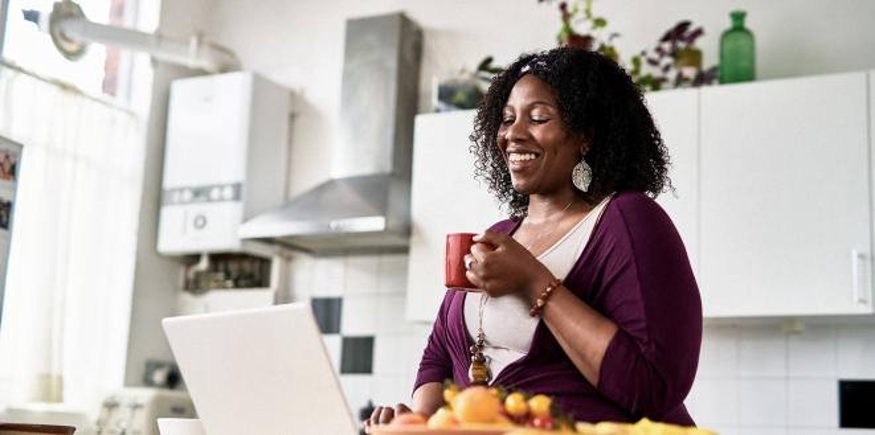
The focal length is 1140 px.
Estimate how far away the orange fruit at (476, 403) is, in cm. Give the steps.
Edges: (451, 405), (501, 405)
True size ≈ 5.0 cm
Size in pixels = 501 − 451 = 50 px
Distance from the camera = focal length × true size / size in pixels = 1140 × 5.0 / 50 = 114.0 cm
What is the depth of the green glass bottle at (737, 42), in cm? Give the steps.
Edges: (737, 10), (737, 83)
True size ≈ 23.3 cm
Size in pixels = 83 − 10 = 73 px
Distance from the camera = focal length × true size / size in pixels = 1140 × 23.3 / 73 = 363.9 cm
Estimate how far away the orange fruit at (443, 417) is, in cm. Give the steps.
Edges: (426, 423), (457, 423)
True size ≈ 3.1 cm
Size in pixels = 457 − 426 = 31 px
Distance from the camera = focal length × true size / size in pixels = 1140 × 3.1 / 31 = 114.0 cm
